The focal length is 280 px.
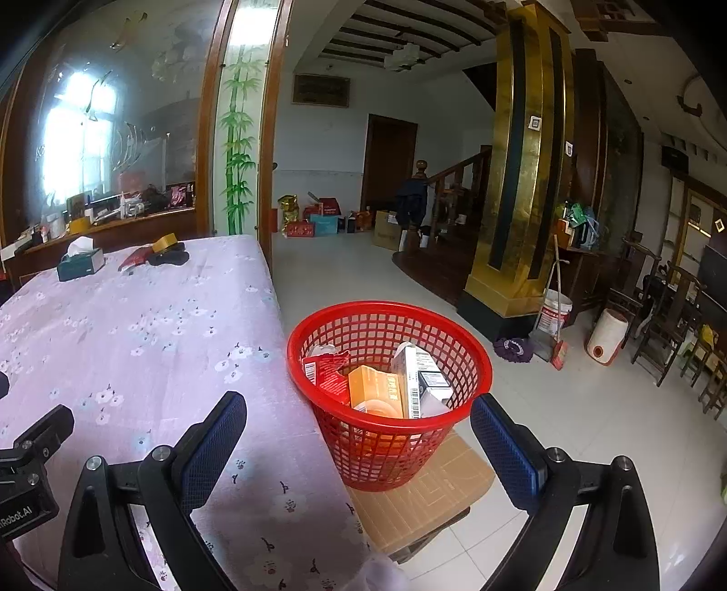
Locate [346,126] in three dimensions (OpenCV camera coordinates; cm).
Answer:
(-20.7, -310.7, 385.5)

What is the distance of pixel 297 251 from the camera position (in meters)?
3.348

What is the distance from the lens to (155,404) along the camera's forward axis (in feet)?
0.668

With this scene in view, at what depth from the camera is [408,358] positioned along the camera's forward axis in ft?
0.995

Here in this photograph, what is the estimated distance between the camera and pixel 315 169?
4047mm

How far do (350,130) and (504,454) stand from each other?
4937 mm

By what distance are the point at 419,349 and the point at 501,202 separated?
5.621 ft

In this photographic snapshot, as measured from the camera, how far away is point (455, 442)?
0.370 meters

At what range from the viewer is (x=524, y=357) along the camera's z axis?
1633 mm

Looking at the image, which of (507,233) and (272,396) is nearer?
(272,396)

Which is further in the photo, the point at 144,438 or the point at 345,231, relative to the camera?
the point at 345,231

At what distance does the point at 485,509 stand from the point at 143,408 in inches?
44.39

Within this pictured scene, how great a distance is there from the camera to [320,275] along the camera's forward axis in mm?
2694

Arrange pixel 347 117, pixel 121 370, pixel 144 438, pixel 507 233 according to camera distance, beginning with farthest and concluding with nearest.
pixel 347 117
pixel 507 233
pixel 121 370
pixel 144 438

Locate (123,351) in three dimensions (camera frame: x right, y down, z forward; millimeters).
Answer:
(-304, 48, 264)

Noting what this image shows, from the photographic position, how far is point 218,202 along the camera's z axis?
1.020m

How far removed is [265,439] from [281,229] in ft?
14.303
